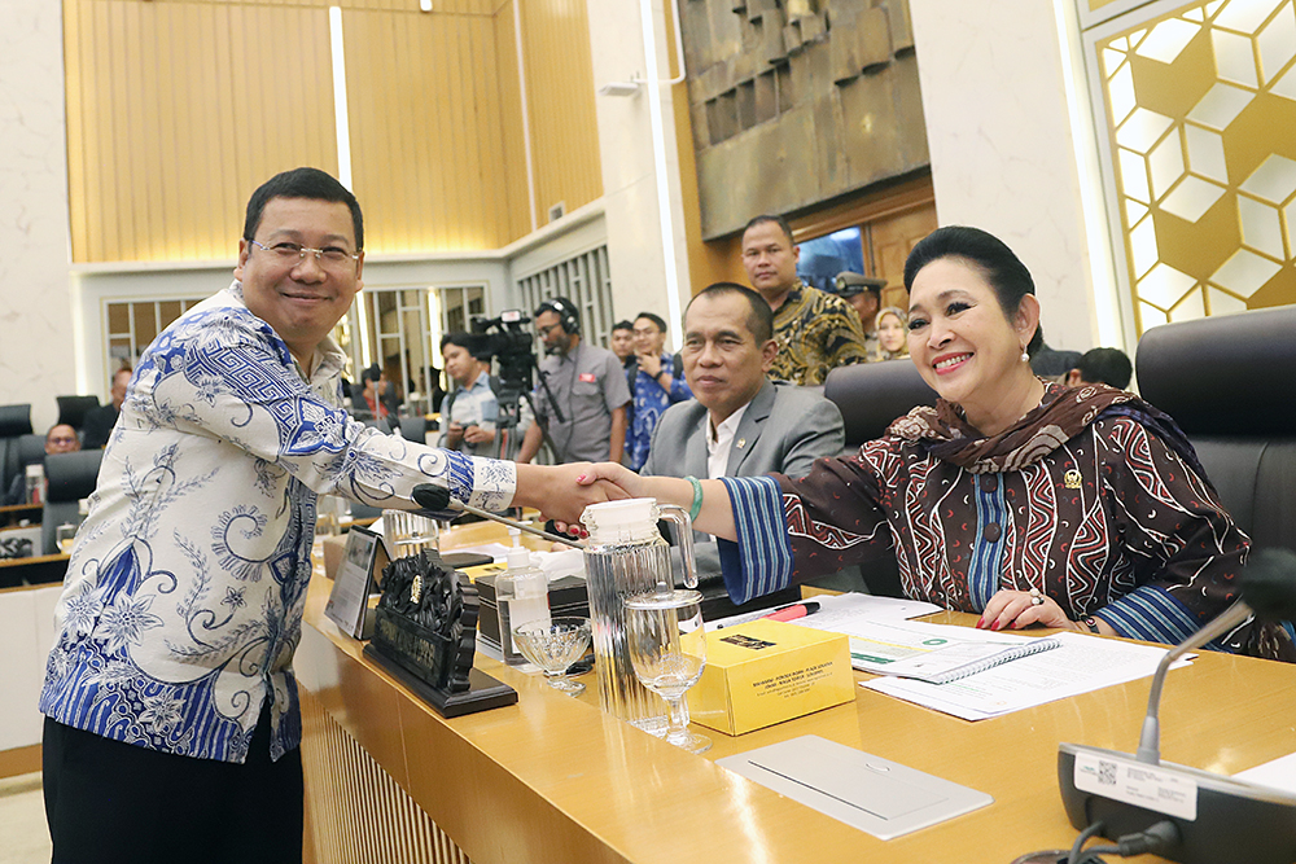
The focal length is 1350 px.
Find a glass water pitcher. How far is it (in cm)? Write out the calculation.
Location: (622, 577)
Endpoints: (622, 719), (635, 499)
Span in pixels = √((635 − 622)² + (719 − 499)²) = 220 px
Physical span ≈ 24.9 cm
Depth = focal length × physical span / span in pixels = 1350 × 24.9 / 220 = 152.8 cm
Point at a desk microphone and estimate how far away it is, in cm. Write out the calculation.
Location: (446, 503)
Endpoints: (414, 491), (583, 547)
Span in pixels = √((583 − 414)² + (547 − 491)²) = 178 px
Physical span ≈ 22.5 cm
Depth = focal length × physical span / span in pixels = 1350 × 22.5 / 178 = 170.6 cm
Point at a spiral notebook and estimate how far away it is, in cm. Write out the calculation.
Location: (933, 650)
Endpoints: (850, 648), (1058, 645)
Span in pixels = √((1058 − 850)² + (648 − 645)²) = 208 px
Physical span ≈ 26.2 cm
Depth = focal length × physical span / span in pixels = 1350 × 26.2 / 208 = 170.0 cm
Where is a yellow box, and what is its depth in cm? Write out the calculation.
Location: (770, 675)
Endpoints: (688, 693), (849, 658)
Span in pixels = √((849 − 688)² + (693 − 658)²) = 165 px
Physical span ≈ 18.2 cm
Depth = focal length × physical span / span in pixels = 1350 × 18.2 / 165 = 148.9 cm
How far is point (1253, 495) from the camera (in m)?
2.12
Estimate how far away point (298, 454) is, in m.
1.84
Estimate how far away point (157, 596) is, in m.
1.80
